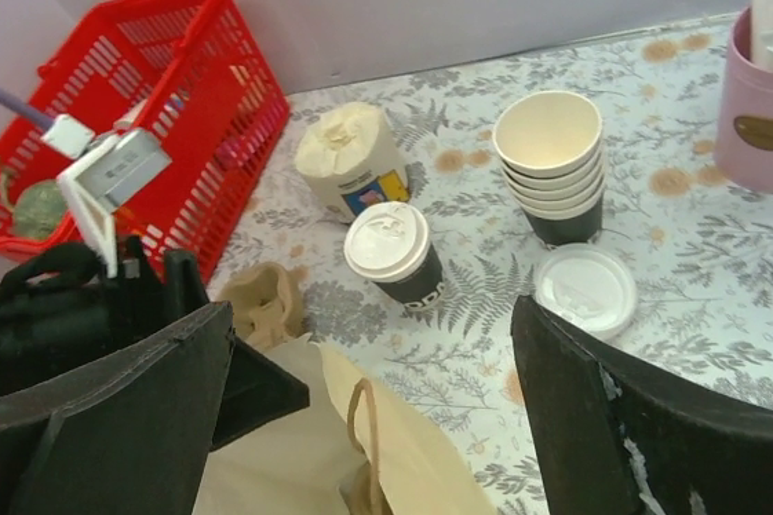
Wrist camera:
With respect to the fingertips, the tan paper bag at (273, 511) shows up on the left side of the frame.
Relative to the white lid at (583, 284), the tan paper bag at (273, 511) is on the left in the image.
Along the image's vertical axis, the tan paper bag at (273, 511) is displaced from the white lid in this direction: down.
